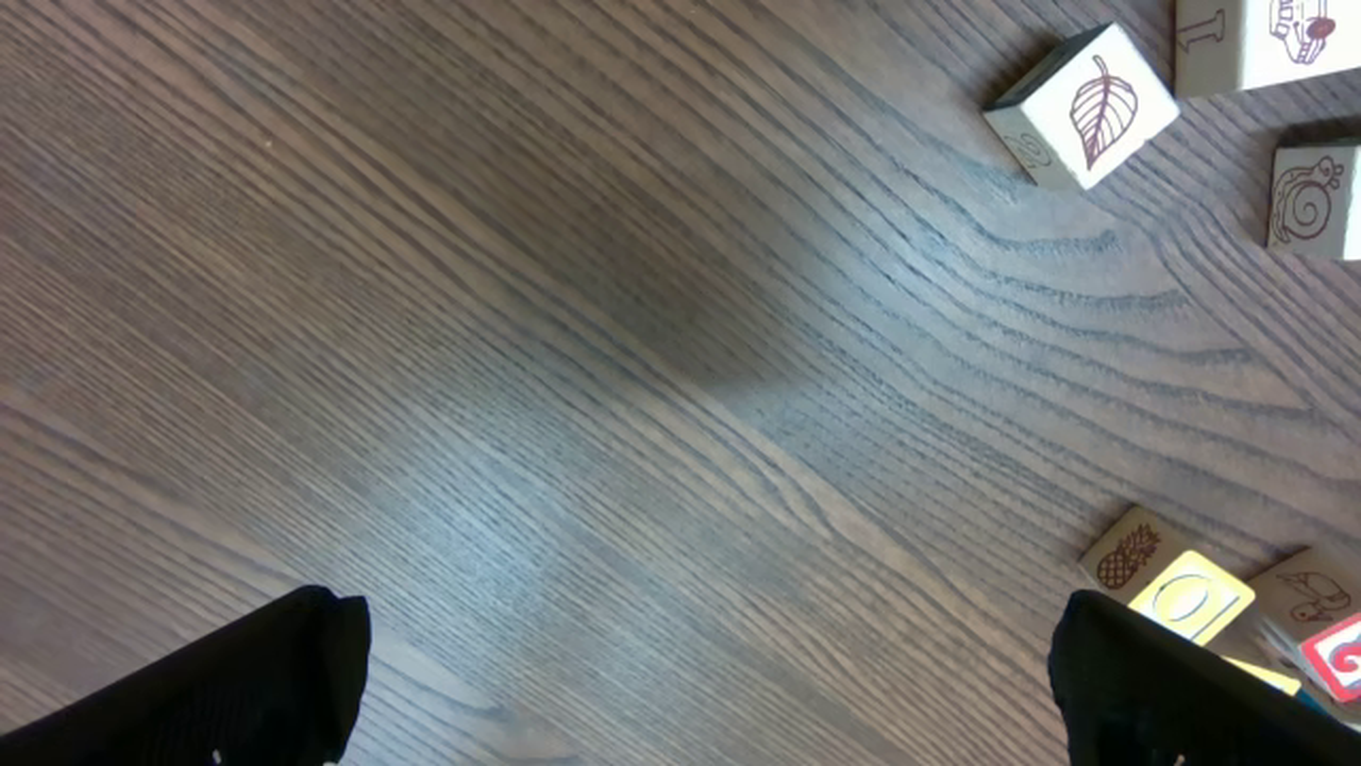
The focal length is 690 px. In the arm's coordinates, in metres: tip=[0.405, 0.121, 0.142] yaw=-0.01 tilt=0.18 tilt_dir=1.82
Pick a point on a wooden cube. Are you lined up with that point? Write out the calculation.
Wooden cube: pixel (1074, 118)
Spot straight below the gripper: (701, 366)
Gap right in the image ≈ 0.096 m
Gap up in the image ≈ 0.078 m
Image right, in the arm's axes = (cos(yaw), sin(yaw)) = (cos(-0.01), sin(-0.01)) = (1.000, -0.010)
Image up, in the arm's axes = (-sin(yaw), cos(yaw)) = (0.010, 1.000)
Move = gap right · image right + gap up · image up = 0.096 · (1.000, -0.010) + 0.078 · (0.010, 1.000) = (0.097, 0.077) m
Target = tip + move = (0.405, 0.121) + (0.097, 0.077) = (0.502, 0.198) m
Length of the move = √(0.097² + 0.077²) = 0.124 m
Lined up (within 0.02 m)? 0.124 ≥ 0.02, so no
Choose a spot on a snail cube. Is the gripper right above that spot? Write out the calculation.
Snail cube: pixel (1315, 169)
Spot straight below the gripper: (701, 366)
Gap right in the image ≈ 0.169 m
Gap up in the image ≈ 0.067 m
Image right, in the arm's axes = (cos(yaw), sin(yaw)) = (cos(-0.01), sin(-0.01)) = (1.000, -0.010)
Image up, in the arm's axes = (-sin(yaw), cos(yaw)) = (0.010, 1.000)
Move = gap right · image right + gap up · image up = 0.169 · (1.000, -0.010) + 0.067 · (0.010, 1.000) = (0.170, 0.065) m
Target = tip + move = (0.405, 0.121) + (0.170, 0.065) = (0.575, 0.186) m
Length of the move = √(0.170² + 0.065²) = 0.182 m
Lined up (within 0.02 m)? 0.182 ≥ 0.02, so no
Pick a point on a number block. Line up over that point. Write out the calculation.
Number block: pixel (1140, 562)
Spot straight below the gripper: (701, 366)
Gap right in the image ≈ 0.146 m
Gap up in the image ≈ -0.057 m
Image right, in the arm's axes = (cos(yaw), sin(yaw)) = (cos(-0.01), sin(-0.01)) = (1.000, -0.010)
Image up, in the arm's axes = (-sin(yaw), cos(yaw)) = (0.010, 1.000)
Move = gap right · image right + gap up · image up = 0.146 · (1.000, -0.010) + (-0.057) · (0.010, 1.000) = (0.145, -0.058) m
Target = tip + move = (0.405, 0.121) + (0.145, -0.058) = (0.550, 0.063) m
Length of the move = √(0.145² + (-0.058)²) = 0.156 m
Already lined up (within 0.02 m)? 0.156 ≥ 0.02, so no
